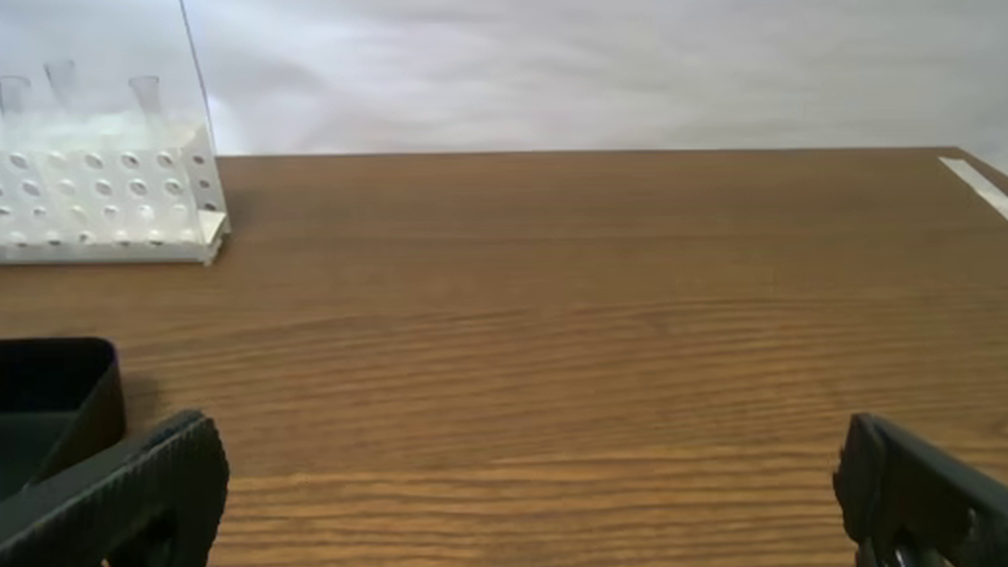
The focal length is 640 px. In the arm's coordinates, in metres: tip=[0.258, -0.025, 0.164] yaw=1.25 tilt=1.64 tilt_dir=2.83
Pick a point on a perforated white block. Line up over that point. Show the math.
Perforated white block: at (51, 200)
Going straight down, the gripper lands: below the picture
Offset right in the picture ≈ -0.325 m
Offset up in the picture ≈ 0.274 m
Picture right, in the arm's axes = (cos(yaw), sin(yaw)) = (cos(1.25), sin(1.25)) = (0.315, 0.949)
Picture up, in the arm's axes = (-sin(yaw), cos(yaw)) = (-0.949, 0.315)
Move = offset right * picture right + offset up * picture up = -0.325 * (0.315, 0.949) + 0.274 * (-0.949, 0.315) = (-0.362, -0.222) m
Goal = tip + move = (0.258, -0.025) + (-0.362, -0.222) = (-0.104, -0.247) m
Distance to move = sqrt((-0.362)^2 + (-0.222)^2) = 0.425 m
Lined up before the move (within 0.02 m)? 0.425 >= 0.02, so no
